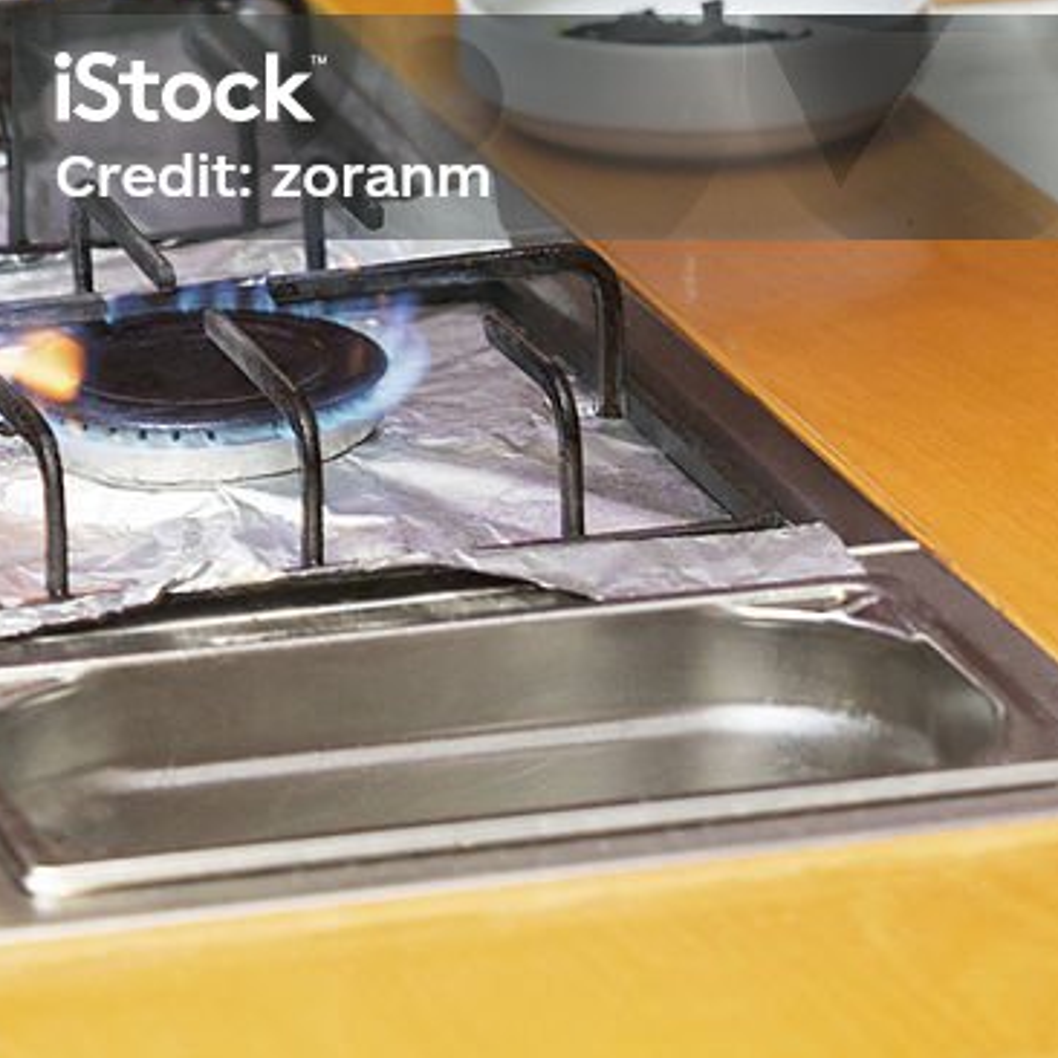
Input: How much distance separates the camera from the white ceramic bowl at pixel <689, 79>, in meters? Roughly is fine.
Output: 1.90m
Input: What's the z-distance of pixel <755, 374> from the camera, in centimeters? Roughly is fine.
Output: 179cm
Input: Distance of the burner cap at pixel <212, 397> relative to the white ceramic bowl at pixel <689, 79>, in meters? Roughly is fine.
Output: 0.24m
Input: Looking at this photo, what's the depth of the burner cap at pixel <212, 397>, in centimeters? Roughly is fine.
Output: 171cm
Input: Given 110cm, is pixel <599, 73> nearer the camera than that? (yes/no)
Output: No
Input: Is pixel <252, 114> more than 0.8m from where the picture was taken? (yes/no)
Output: Yes
